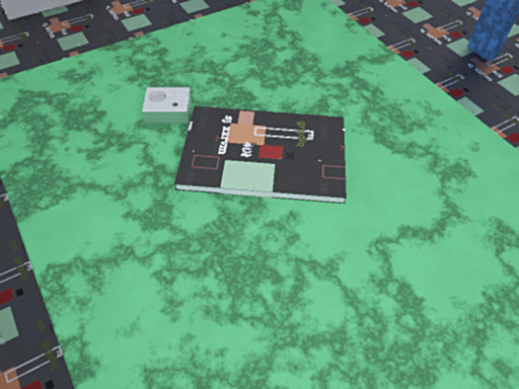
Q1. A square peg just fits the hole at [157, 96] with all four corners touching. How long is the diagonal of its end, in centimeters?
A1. ~3 centimetres

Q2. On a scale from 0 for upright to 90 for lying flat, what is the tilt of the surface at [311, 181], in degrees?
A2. ~90 degrees

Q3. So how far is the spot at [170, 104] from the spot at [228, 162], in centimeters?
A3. ~13 centimetres

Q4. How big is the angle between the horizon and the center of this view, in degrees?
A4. ~52 degrees

